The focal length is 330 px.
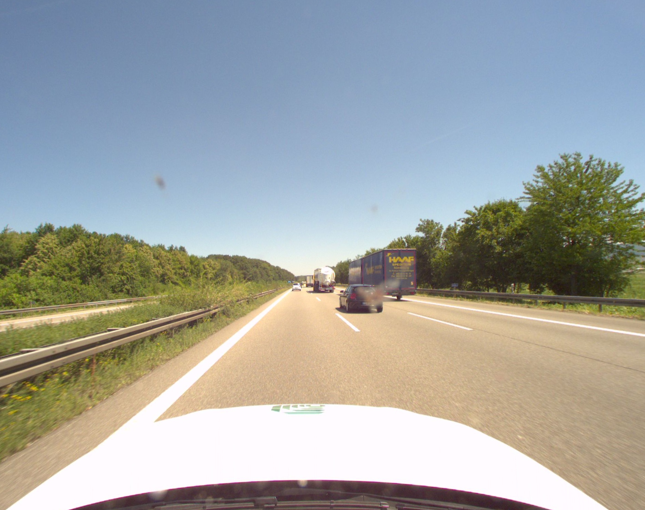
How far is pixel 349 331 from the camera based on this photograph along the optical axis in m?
10.1

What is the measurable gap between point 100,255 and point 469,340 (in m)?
46.9

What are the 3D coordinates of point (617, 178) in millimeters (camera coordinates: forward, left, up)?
(24451, -19574, 4933)

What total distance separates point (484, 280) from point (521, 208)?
8.05 m

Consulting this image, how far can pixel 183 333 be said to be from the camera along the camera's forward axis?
28.7ft

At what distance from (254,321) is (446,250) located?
3308cm

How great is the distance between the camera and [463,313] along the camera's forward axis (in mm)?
15570

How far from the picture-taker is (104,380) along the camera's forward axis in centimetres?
439

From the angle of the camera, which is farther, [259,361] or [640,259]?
[640,259]

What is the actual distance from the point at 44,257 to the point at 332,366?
219ft

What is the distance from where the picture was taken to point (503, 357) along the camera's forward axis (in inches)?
264

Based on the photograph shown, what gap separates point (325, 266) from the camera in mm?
48367

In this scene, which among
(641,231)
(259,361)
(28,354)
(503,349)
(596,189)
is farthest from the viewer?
(596,189)

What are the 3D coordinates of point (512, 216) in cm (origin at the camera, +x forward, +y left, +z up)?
(3200, -1700, 333)

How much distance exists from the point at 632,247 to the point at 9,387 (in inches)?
1102

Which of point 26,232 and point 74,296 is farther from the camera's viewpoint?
point 26,232

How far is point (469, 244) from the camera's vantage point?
3500 cm

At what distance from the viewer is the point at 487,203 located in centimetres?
3453

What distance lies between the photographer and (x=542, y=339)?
8.68 m

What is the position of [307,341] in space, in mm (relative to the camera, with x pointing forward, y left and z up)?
(8442, 426, -2240)

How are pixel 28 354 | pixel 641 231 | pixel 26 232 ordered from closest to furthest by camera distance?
pixel 28 354 < pixel 641 231 < pixel 26 232

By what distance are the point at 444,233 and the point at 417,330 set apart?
127 feet
